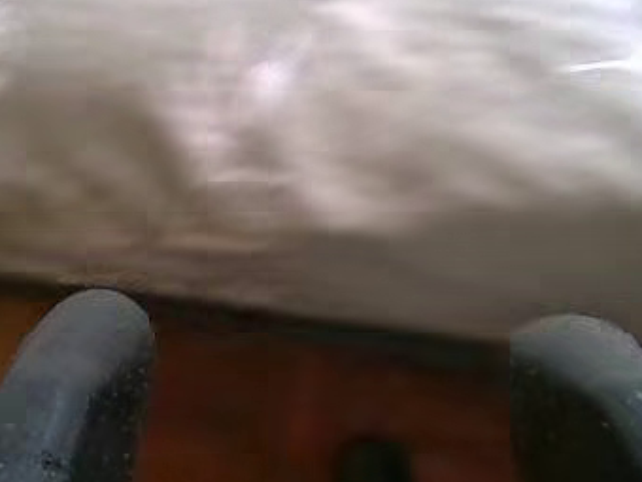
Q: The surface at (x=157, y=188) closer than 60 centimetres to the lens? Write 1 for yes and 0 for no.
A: 1
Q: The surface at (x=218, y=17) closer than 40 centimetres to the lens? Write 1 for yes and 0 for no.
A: 1
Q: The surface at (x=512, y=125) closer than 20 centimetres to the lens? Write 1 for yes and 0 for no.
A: 0
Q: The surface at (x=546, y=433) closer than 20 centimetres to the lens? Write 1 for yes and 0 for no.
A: 1
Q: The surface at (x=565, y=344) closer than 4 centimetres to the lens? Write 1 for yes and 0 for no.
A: 0
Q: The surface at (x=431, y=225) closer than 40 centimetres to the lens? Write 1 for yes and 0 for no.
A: 1
